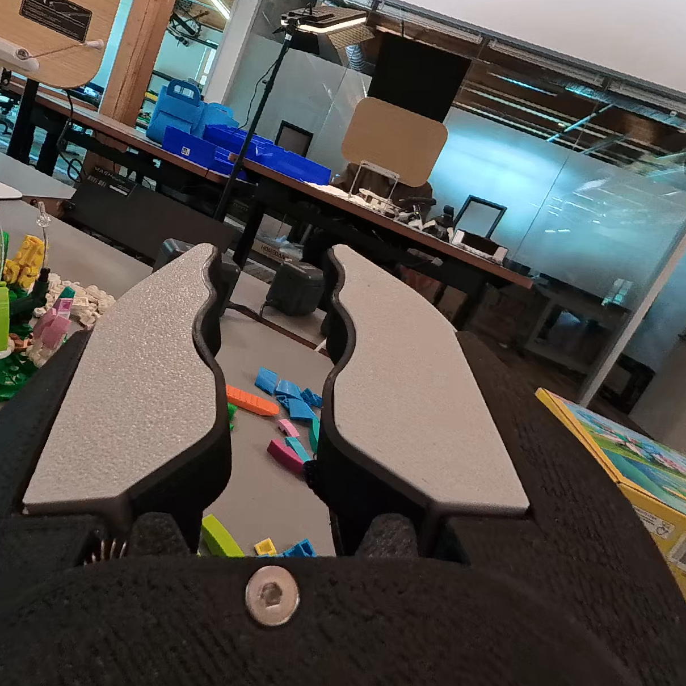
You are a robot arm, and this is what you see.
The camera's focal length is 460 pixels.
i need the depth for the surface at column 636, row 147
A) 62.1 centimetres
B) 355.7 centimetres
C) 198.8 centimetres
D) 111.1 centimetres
B) 355.7 centimetres
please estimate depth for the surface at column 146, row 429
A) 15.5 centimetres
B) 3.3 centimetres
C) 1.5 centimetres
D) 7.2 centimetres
D) 7.2 centimetres
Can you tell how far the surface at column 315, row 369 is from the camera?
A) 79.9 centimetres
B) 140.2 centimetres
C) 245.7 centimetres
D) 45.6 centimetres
D) 45.6 centimetres
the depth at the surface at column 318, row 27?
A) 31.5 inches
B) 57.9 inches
B) 57.9 inches
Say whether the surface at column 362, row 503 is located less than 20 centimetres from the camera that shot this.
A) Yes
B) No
A) Yes
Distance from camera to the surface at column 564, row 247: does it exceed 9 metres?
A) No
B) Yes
A) No
